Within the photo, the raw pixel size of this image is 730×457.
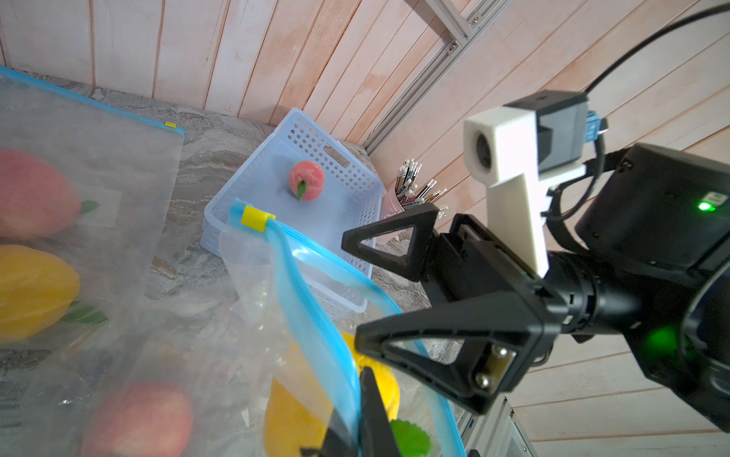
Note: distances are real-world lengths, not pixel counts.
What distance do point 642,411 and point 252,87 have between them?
3.126 ft

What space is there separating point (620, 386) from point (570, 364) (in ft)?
0.262

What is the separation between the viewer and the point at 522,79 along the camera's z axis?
1.817 feet

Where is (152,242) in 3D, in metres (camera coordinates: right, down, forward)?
(-0.262, 0.011, 0.325)

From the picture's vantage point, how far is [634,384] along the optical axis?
50.0 cm

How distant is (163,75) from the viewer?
397 millimetres

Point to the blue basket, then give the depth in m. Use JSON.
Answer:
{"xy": [348, 185], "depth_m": 0.601}

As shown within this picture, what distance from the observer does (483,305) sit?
11.8 centimetres

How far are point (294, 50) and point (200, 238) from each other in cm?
35.3

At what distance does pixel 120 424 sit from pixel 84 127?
34.4 cm

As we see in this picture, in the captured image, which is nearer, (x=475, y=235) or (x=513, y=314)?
(x=513, y=314)

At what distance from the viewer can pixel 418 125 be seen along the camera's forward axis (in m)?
0.702

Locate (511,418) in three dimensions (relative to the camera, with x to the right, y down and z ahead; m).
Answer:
(0.372, 0.421, 0.622)

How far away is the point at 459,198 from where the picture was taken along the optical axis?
662mm

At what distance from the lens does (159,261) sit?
0.320 metres

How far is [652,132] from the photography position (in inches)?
17.84

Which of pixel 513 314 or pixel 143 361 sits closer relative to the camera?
pixel 513 314

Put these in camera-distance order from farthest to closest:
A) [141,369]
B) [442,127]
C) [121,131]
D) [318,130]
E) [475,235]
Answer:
[442,127]
[318,130]
[121,131]
[141,369]
[475,235]
